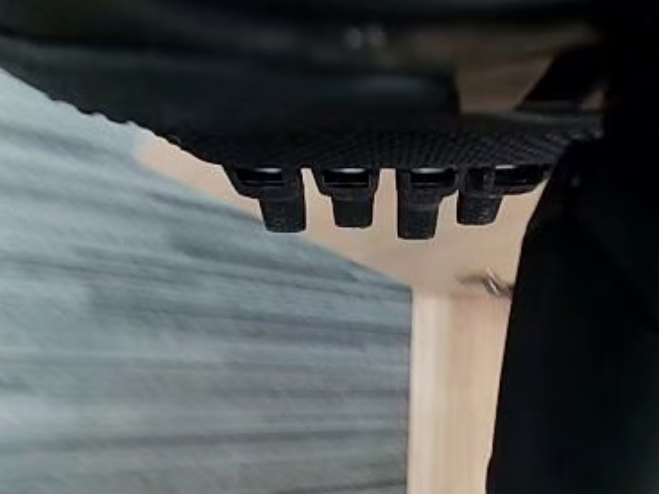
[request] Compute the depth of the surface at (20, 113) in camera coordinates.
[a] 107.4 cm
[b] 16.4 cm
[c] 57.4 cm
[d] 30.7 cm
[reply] [c]
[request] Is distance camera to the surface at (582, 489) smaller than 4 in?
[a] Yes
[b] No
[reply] [a]
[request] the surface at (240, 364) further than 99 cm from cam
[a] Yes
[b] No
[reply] [b]
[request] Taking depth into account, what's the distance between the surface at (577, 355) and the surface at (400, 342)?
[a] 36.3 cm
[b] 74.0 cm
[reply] [b]
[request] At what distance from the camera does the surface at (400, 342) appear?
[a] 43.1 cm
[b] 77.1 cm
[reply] [b]
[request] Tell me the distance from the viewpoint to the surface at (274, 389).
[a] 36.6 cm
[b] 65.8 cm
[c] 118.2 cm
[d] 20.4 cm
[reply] [b]
